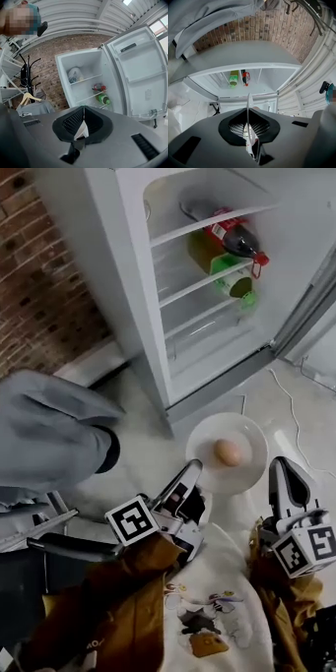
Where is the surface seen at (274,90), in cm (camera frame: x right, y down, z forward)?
(29.8, 8.0, 63.1)

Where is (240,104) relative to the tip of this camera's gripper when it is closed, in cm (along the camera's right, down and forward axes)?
(-13.0, 19.0, 44.0)

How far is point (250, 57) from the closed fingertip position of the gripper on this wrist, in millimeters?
234

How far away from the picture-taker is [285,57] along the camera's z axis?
275 mm

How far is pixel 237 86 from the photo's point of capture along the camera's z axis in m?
0.640

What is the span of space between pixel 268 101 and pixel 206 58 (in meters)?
0.744

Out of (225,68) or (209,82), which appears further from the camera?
(209,82)

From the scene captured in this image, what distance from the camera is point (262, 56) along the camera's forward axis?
25.9 centimetres

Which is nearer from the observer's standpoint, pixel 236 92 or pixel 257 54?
pixel 257 54

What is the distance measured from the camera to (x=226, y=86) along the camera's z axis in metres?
0.622

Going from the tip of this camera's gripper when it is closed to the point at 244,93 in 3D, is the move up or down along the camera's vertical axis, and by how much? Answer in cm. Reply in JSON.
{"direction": "down", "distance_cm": 5.9}

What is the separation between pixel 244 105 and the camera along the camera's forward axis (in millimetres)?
558

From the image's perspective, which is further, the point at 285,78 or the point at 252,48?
the point at 285,78

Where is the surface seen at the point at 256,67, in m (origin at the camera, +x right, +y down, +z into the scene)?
(0.025, -0.086, 0.244)

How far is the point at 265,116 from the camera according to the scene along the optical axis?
0.069 meters

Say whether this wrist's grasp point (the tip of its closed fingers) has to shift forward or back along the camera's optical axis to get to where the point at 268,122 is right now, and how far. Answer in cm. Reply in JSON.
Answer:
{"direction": "back", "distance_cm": 5.5}

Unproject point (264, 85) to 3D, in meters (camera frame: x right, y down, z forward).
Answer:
(0.168, 0.025, 0.670)

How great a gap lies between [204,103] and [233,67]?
1281 millimetres

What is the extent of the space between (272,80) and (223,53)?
62.7cm

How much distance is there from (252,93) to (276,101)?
1.105 feet

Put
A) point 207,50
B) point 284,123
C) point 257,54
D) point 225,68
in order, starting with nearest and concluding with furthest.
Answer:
1. point 284,123
2. point 225,68
3. point 257,54
4. point 207,50

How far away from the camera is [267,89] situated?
25.35 inches

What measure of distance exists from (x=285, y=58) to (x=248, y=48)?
10.36 inches

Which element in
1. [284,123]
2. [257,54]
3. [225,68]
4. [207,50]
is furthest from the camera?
[207,50]

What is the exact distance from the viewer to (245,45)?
1.166 ft

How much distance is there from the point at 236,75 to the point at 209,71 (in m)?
0.413

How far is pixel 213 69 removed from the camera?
0.203 meters
